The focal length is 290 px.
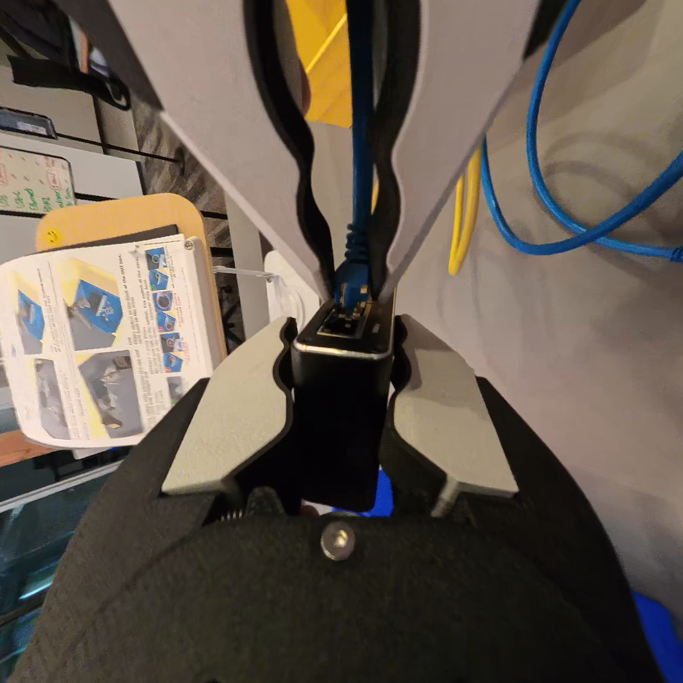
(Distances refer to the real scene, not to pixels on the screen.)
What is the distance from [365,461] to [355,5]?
0.372ft

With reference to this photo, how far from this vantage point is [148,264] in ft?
1.27

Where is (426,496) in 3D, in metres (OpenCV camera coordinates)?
(0.019, 0.035, 0.065)

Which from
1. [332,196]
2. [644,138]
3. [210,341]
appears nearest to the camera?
[644,138]

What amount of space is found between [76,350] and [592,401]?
0.61 m

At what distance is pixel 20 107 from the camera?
3582 millimetres

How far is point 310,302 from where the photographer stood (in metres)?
0.48

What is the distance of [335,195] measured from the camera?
405 mm

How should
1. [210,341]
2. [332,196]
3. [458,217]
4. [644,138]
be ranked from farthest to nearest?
[332,196] → [210,341] → [458,217] → [644,138]

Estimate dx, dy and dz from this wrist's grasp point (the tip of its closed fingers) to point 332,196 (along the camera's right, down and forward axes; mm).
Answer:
(-14, -197, 269)

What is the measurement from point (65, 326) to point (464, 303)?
526 millimetres

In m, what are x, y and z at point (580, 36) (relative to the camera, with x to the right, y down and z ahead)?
(0.169, -0.215, 0.202)

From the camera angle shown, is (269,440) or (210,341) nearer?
(269,440)

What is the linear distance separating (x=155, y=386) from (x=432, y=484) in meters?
0.45

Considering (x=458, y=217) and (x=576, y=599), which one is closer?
(x=576, y=599)

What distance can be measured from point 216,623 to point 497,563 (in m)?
0.04

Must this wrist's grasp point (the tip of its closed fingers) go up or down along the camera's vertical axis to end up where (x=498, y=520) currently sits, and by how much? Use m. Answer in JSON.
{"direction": "down", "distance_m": 0.045}

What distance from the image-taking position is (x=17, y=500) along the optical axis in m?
2.80

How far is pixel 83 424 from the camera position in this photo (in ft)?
1.38

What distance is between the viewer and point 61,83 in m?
2.15

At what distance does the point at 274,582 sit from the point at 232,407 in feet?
0.14

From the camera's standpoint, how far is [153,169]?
3.57 meters

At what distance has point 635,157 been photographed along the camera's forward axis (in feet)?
0.63

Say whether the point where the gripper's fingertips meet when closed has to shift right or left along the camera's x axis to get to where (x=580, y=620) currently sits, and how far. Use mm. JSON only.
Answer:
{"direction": "right", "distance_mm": 34}

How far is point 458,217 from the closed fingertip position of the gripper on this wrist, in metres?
0.21

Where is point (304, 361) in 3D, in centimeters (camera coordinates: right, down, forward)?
(-1.0, 0.6, 8.0)

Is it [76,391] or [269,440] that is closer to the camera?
[269,440]
